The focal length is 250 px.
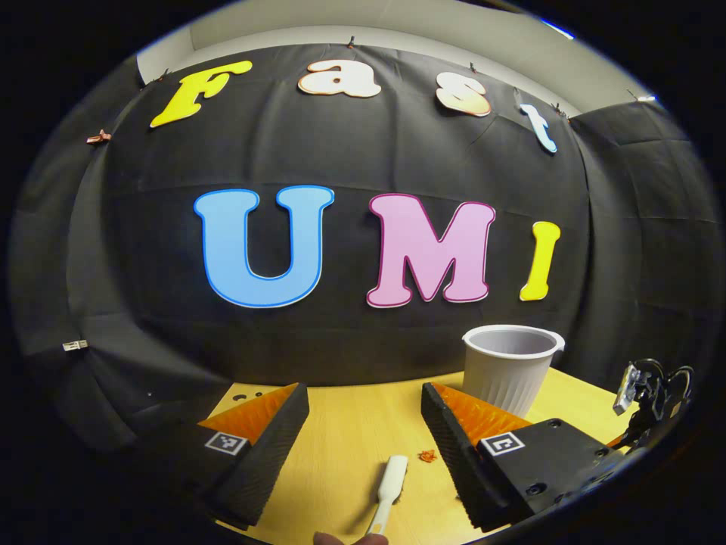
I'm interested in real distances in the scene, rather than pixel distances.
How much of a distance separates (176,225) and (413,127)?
65.6cm

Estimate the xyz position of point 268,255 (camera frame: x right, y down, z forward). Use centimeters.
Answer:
(-21.2, -4.4, 51.6)

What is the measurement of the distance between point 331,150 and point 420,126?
0.810 feet

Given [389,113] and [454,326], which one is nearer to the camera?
[389,113]

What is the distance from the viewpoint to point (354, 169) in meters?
0.51

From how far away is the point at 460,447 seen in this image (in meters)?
0.07

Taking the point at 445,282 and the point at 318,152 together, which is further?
the point at 445,282

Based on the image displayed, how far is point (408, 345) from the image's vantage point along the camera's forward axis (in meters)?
0.63

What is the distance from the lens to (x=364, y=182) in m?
0.52

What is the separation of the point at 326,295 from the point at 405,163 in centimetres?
40.9

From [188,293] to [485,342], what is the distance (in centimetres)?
75.7

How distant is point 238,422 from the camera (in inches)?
3.28

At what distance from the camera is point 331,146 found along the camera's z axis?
490 millimetres

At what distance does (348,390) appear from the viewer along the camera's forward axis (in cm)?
63.1

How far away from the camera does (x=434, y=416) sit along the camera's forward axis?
107 mm

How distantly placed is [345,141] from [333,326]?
0.51 m

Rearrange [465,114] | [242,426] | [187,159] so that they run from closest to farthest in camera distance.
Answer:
[242,426] → [187,159] → [465,114]

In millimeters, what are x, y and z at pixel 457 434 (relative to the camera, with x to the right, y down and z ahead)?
(41, 79, 77)

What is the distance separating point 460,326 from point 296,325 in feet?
1.48

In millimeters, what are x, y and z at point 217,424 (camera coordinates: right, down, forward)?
(-69, 81, 77)

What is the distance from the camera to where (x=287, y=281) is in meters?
0.53

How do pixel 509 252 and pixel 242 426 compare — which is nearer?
pixel 242 426

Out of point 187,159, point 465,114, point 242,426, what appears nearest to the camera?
point 242,426
